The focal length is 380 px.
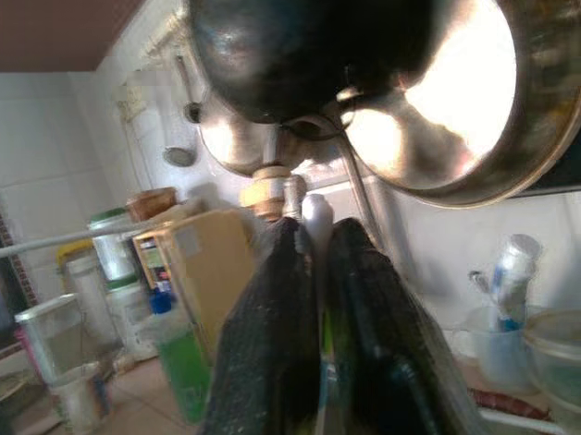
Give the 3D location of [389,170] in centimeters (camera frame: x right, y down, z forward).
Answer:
(11.3, -5.4, 42.7)

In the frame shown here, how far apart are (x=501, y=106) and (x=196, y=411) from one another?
0.547m

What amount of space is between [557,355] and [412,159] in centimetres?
22.1

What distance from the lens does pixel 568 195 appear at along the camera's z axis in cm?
36.8

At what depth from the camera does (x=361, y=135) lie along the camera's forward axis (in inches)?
17.47

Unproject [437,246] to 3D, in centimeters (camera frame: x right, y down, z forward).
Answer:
(19.0, 3.7, 48.1)

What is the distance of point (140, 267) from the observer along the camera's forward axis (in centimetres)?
72.7

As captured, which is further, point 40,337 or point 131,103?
point 131,103

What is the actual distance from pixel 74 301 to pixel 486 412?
823mm

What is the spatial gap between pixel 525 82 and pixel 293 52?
0.619 feet

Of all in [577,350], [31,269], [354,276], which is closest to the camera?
[354,276]

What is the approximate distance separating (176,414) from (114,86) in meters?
0.762

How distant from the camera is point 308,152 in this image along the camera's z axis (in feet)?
1.724

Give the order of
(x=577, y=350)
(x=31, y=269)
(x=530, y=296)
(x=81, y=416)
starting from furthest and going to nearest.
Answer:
(x=31, y=269), (x=81, y=416), (x=530, y=296), (x=577, y=350)

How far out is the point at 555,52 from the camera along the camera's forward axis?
27.9 centimetres

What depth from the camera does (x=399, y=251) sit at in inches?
20.57

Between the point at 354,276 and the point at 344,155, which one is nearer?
the point at 354,276

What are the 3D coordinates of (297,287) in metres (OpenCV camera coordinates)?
(0.001, 0.013, 0.067)

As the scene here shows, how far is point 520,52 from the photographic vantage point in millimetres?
281

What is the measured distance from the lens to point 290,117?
397 millimetres

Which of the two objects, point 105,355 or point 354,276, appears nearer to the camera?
point 354,276

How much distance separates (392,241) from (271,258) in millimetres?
473

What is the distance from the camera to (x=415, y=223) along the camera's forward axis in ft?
1.614
